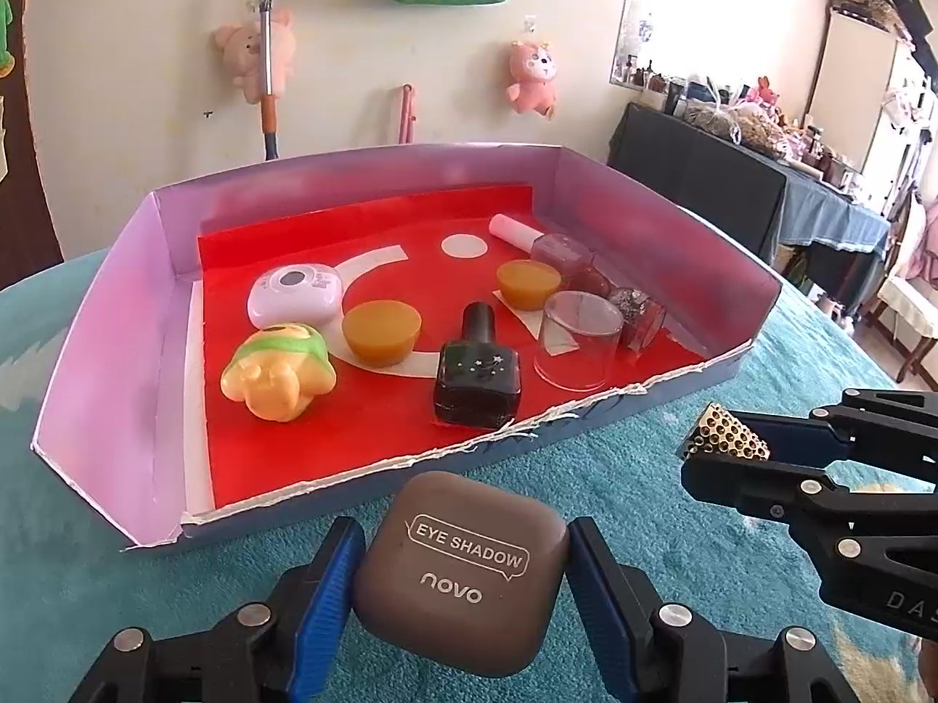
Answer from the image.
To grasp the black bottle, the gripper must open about 3.2 cm.
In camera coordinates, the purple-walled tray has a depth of 13.0 cm.
